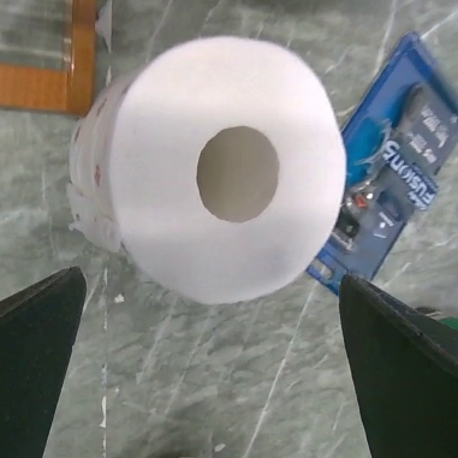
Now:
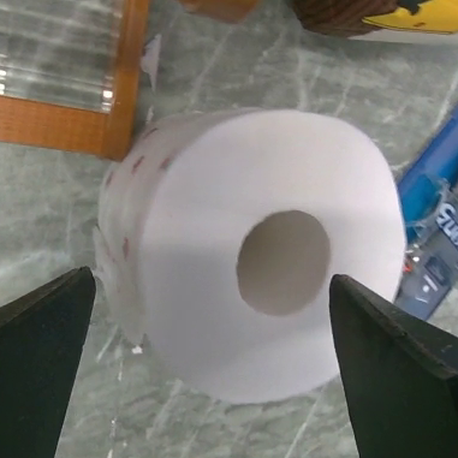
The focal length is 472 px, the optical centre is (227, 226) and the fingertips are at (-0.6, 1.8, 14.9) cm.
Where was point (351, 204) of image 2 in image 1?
[293, 118]
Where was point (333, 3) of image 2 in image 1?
out of view
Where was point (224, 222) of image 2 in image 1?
[181, 138]
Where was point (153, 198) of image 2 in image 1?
[117, 118]
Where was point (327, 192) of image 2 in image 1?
[271, 108]
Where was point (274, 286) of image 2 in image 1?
[233, 195]
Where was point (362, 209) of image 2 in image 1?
[303, 121]
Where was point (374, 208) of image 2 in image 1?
[314, 120]
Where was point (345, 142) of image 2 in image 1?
[282, 65]
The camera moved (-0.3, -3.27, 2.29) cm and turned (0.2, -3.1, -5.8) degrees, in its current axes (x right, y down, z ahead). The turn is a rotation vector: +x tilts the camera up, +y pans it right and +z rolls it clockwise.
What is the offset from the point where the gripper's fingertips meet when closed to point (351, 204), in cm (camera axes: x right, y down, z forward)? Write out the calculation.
Match in image 1: (293, 118)
Lens distortion: small
With the camera's turn undone = (293, 118) rotated by (-0.2, 3.1, 5.8) degrees = (330, 127)
Disparity in y = 127 − 204 = -77 px
Pixels from centre = 127 − 226 = -99 px
Depth = (focal length × move down − pixels from centre × move ahead) ÷ disparity = (472 × (-3.27) − (-99) × 2.29) ÷ (-77) = (-1543.44 − (-226.71)) ÷ (-77) = -1316.73 ÷ (-77) = 17.1 cm
Right of the camera = (x − centre x) × depth ÷ focal length = (351 − 227) × 17.1 ÷ 472 = 4.5 cm
Down from the camera = (y − centre y) × depth ÷ focal length = (204 − 226) × 17.1 ÷ 472 = -0.8 cm
Offset = (right, down, depth) − fingertips = (4.5, -0.8, 17.1) − (-0.6, 1.8, 14.9) = (5.1, -2.6, 2.2) cm
Between the fingers? no
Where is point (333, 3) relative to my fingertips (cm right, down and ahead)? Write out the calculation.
Match in image 1: out of view, so can't triangulate
Depth ≈ 21.6 cm
Right of the camera = (x − centre x) × depth ÷ focal length = (333 − 227) × 21.6 ÷ 472 = 4.9 cm
Down from the camera = (y − centre y) × depth ÷ focal length = (3 − 226) × 21.6 ÷ 472 = -10.2 cm
Offset = (right, down, depth) − fingertips = (4.9, -10.2, 21.6) − (-0.6, 1.8, 14.9) = (5.5, -12.0, 6.7) cm
Between the fingers? no
